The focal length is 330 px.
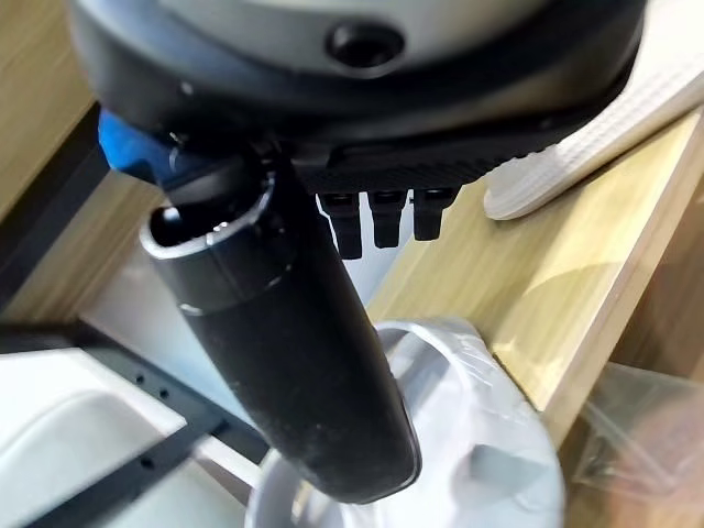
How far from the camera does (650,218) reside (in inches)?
5.64

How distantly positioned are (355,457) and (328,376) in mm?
24

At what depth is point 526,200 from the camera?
0.759ft

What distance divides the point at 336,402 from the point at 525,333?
6.04 inches

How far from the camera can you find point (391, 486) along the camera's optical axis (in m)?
0.085

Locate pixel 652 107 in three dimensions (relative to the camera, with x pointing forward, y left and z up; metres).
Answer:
(0.139, -0.127, 0.070)

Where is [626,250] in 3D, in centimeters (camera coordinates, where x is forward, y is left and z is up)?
(14.6, -12.1, 1.0)

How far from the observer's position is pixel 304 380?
6.2 centimetres

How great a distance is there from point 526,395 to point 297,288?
0.472 feet

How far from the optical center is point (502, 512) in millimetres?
109

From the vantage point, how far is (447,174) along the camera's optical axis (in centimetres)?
6.6

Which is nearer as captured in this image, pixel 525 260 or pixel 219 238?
pixel 219 238

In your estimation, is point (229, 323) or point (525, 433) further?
point (525, 433)

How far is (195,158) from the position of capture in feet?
0.167

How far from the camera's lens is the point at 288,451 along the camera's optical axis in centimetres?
7.2

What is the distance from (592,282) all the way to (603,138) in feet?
0.236

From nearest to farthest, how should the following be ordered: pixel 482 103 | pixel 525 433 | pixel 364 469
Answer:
pixel 482 103 < pixel 364 469 < pixel 525 433

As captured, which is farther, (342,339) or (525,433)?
(525,433)

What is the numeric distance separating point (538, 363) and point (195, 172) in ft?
0.549

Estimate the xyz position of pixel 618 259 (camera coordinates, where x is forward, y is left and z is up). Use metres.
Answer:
(0.148, -0.118, 0.006)

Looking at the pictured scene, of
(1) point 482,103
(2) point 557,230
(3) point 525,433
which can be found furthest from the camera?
(2) point 557,230

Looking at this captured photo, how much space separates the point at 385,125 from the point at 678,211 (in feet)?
0.543

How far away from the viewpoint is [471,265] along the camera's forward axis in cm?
29.8
